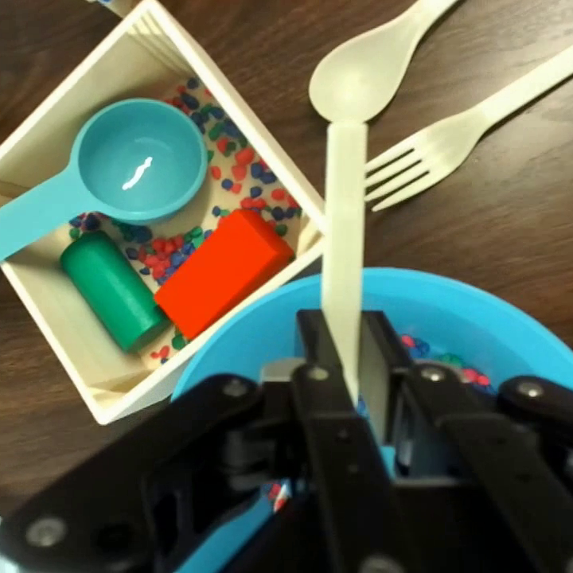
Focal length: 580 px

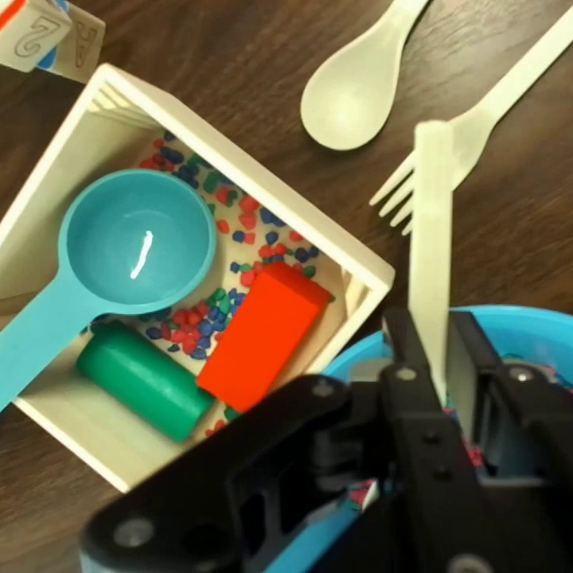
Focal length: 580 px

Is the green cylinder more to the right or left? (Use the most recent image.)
left
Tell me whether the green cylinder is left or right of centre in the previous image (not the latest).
left
